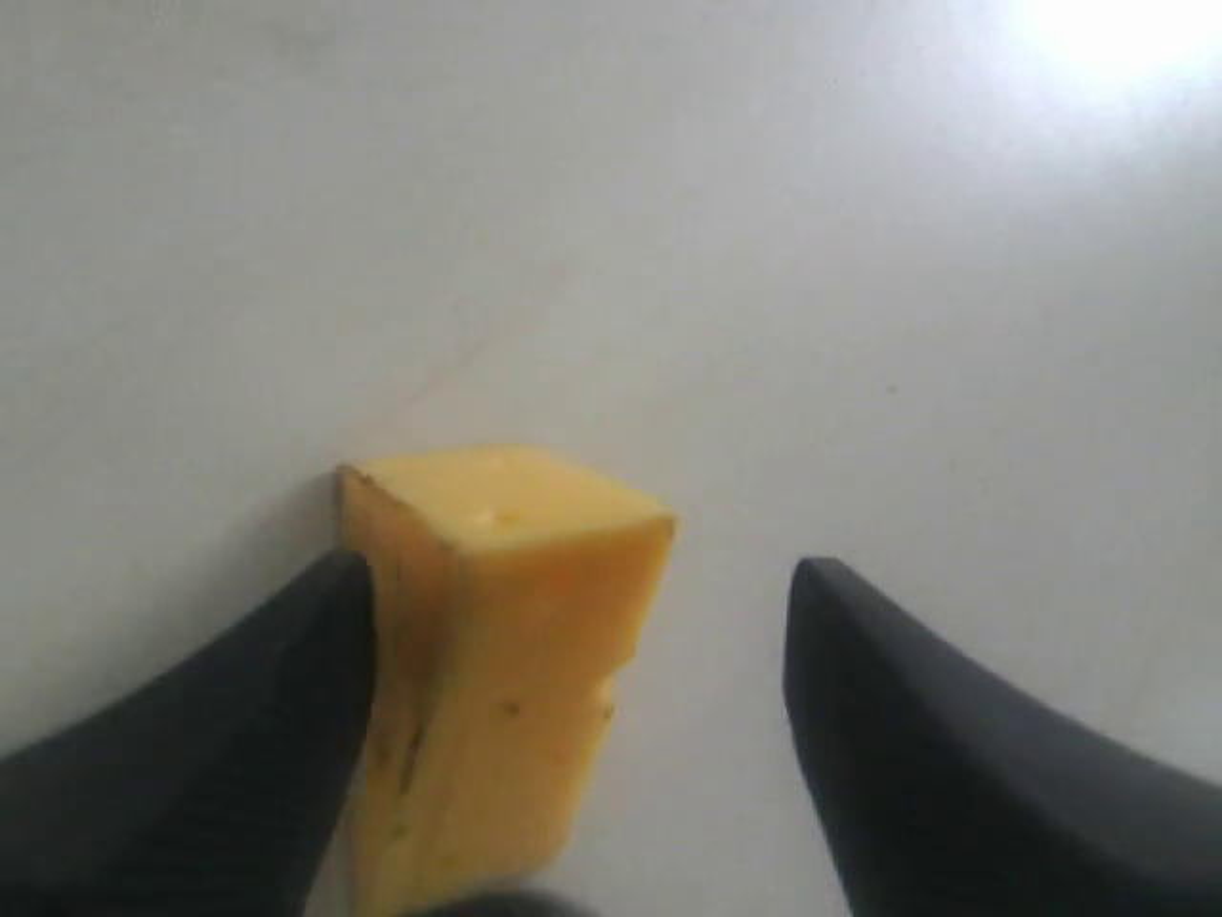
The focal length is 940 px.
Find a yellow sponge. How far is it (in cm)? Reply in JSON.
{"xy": [506, 650], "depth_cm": 12.1}
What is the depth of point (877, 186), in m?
0.225
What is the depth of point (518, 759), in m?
0.132
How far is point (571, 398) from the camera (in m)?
0.176
